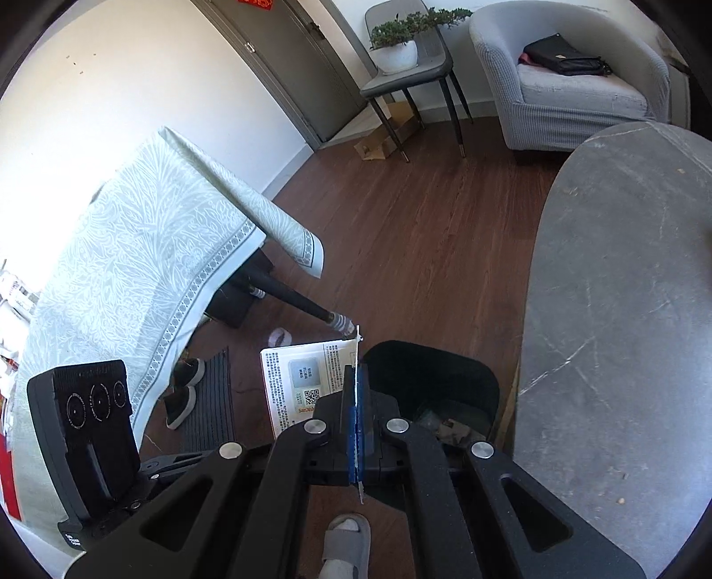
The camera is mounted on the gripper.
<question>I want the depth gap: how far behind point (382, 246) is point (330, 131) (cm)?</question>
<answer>105.9cm</answer>
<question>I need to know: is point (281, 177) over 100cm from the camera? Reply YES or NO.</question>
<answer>YES</answer>
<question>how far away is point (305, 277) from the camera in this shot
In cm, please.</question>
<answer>109.5cm</answer>
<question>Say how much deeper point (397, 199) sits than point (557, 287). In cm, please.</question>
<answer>98.4cm</answer>
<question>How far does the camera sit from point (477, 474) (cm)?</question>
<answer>5.7cm</answer>
